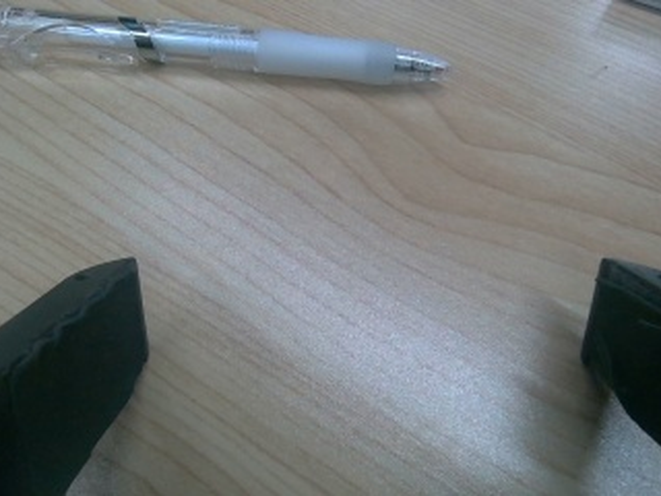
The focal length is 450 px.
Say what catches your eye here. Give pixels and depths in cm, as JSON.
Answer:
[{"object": "pen", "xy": [197, 44], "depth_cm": 12.8}]

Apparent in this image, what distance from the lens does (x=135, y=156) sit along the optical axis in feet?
0.393

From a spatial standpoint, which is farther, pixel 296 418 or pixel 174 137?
pixel 174 137

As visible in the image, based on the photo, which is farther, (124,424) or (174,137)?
(174,137)

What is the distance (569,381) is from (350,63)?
0.096 metres

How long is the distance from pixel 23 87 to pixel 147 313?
85mm

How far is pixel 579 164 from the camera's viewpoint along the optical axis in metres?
0.120

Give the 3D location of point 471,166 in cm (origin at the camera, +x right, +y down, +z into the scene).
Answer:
(3.7, -2.2, 11.9)

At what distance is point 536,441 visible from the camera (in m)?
0.090

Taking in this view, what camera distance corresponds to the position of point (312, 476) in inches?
3.40

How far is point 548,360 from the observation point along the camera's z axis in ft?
0.318

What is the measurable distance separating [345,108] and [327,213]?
0.116ft

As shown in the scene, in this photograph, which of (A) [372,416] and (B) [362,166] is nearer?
(A) [372,416]

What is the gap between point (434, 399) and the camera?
0.093m

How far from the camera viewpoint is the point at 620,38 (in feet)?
0.466

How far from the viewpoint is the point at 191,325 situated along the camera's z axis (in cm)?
9.9

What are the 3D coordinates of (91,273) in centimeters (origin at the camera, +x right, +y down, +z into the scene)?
(-4.1, 0.4, 7.5)

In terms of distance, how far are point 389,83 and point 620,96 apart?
2.67 inches
